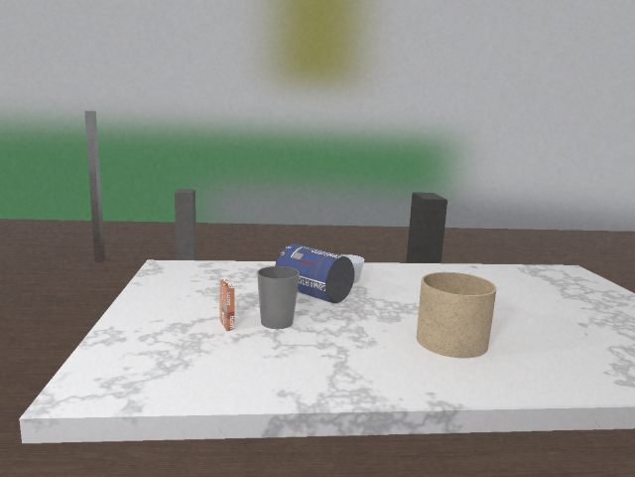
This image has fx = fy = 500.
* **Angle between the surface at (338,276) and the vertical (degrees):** 0
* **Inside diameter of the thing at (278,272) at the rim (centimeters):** 5.4
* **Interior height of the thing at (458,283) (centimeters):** 7.6
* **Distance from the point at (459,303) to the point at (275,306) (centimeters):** 23.5
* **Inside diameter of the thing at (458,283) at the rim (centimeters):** 8.7
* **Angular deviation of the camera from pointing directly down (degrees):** 76
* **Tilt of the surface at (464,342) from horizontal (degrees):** 89
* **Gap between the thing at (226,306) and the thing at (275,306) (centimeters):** 3.5
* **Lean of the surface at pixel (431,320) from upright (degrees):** 0
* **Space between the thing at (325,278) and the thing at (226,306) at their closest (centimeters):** 12.5
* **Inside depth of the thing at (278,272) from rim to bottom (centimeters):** 7.1
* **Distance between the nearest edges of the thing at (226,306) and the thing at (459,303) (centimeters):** 24.0
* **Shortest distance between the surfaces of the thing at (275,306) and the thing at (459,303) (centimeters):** 16.1
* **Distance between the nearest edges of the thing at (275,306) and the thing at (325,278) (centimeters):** 5.8
